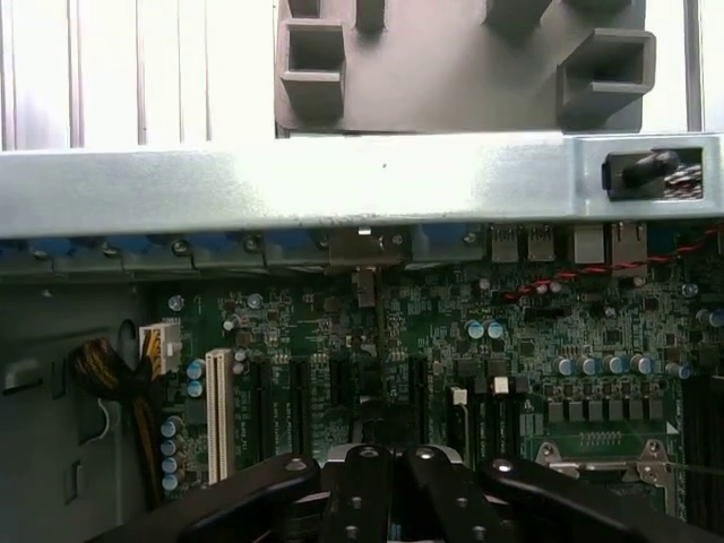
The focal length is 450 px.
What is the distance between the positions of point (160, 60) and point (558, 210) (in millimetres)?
251

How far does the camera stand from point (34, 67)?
9.84 inches

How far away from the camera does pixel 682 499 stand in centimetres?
23.1

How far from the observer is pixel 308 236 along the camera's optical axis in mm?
117

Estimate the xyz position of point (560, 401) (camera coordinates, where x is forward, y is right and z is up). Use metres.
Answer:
(0.231, 0.104, -0.065)

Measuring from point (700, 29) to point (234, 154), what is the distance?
11.89 inches

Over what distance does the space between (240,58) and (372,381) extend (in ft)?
0.640

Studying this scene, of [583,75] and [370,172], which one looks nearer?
[370,172]

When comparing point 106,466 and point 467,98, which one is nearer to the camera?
point 106,466

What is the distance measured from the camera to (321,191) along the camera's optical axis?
0.084m

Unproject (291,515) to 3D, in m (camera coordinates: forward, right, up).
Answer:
(0.093, -0.015, -0.050)

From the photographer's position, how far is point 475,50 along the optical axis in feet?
0.814

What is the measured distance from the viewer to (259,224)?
8.5 centimetres

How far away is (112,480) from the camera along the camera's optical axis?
201 mm

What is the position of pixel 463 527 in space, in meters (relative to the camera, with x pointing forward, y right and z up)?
(0.074, 0.017, -0.042)

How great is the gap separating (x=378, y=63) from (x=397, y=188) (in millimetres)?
193

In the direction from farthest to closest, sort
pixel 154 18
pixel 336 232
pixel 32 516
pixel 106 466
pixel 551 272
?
1. pixel 154 18
2. pixel 551 272
3. pixel 106 466
4. pixel 32 516
5. pixel 336 232

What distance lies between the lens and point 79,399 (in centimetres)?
18.0

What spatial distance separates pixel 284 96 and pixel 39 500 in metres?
0.213

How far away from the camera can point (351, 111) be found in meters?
0.248

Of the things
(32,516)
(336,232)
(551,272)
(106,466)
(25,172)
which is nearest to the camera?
(25,172)

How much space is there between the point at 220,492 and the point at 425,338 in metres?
0.157

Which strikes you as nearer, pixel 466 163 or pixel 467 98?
pixel 466 163
